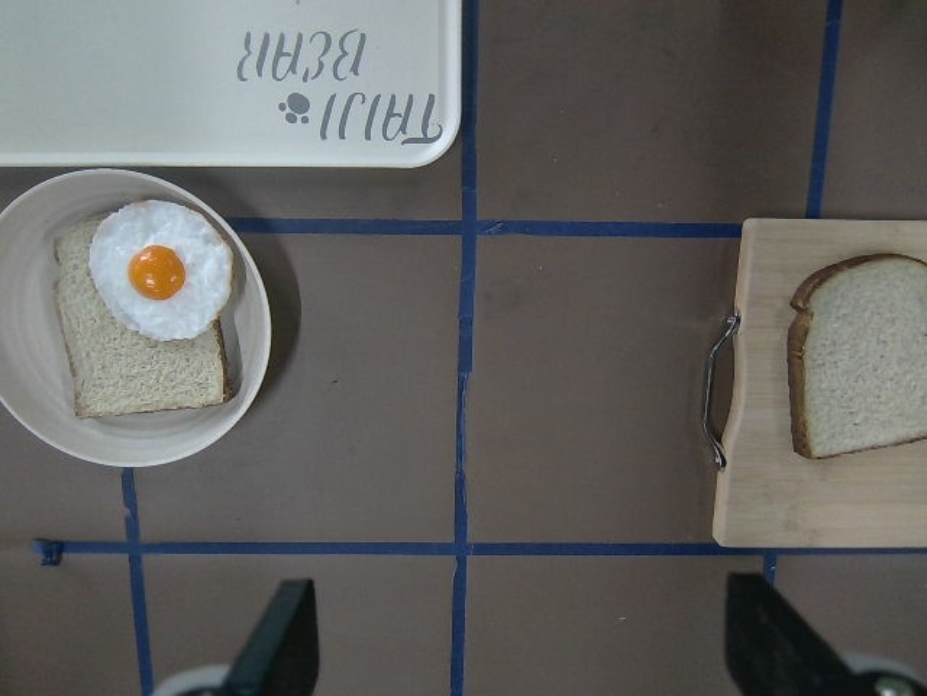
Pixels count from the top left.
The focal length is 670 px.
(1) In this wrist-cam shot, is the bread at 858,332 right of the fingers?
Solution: Yes
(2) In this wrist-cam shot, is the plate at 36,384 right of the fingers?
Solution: No
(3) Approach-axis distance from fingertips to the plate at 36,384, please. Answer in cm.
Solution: 30.7 cm more.
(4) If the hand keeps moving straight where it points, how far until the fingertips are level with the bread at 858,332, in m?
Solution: The bread at 858,332: 0.296 m.
